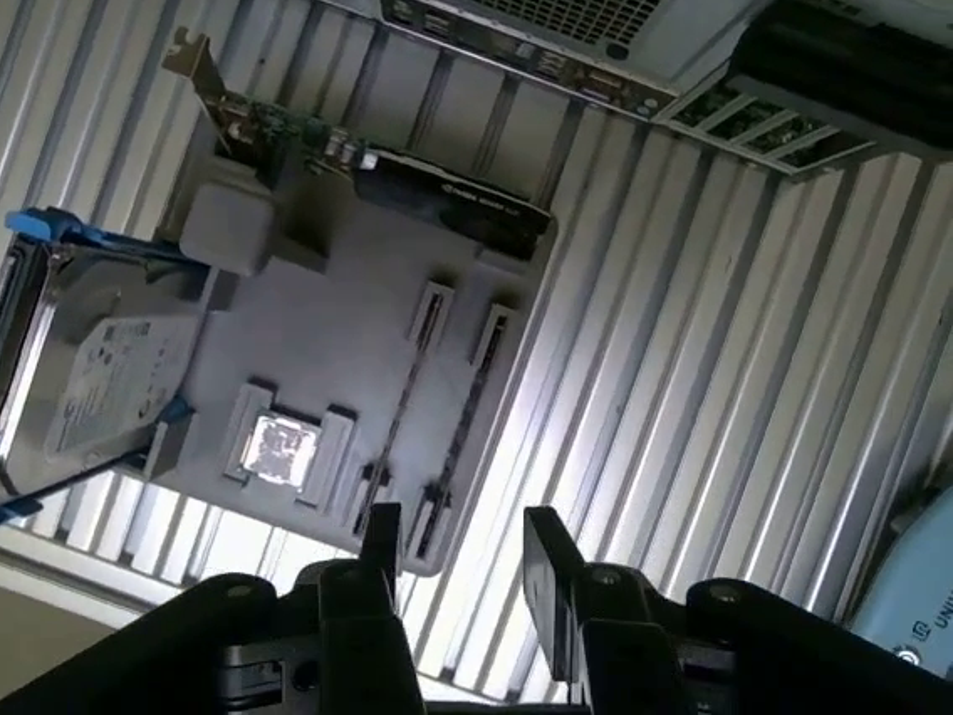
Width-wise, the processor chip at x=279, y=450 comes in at 3.5 centimeters.
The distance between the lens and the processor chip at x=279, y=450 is 36.0 centimeters.
